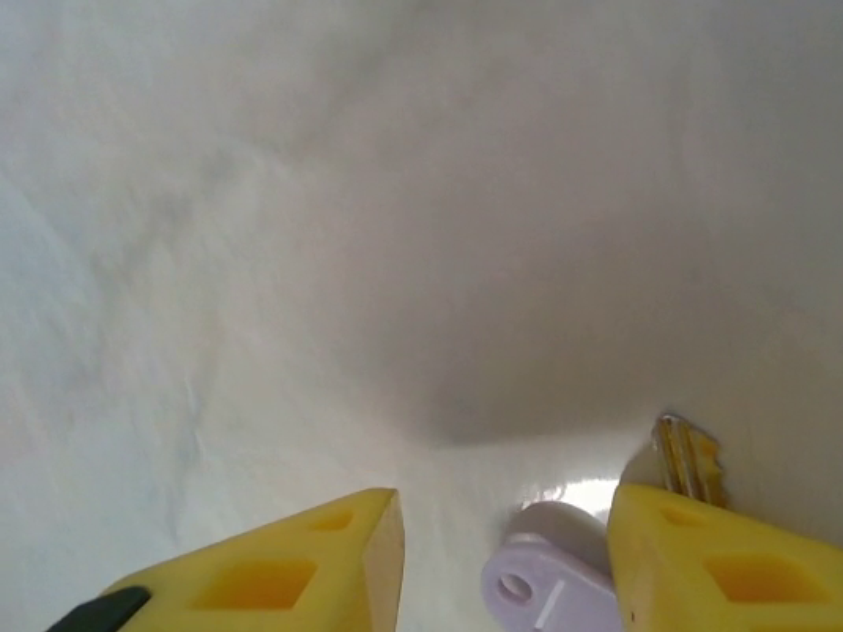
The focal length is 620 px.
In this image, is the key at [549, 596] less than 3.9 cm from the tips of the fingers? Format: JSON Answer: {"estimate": true}
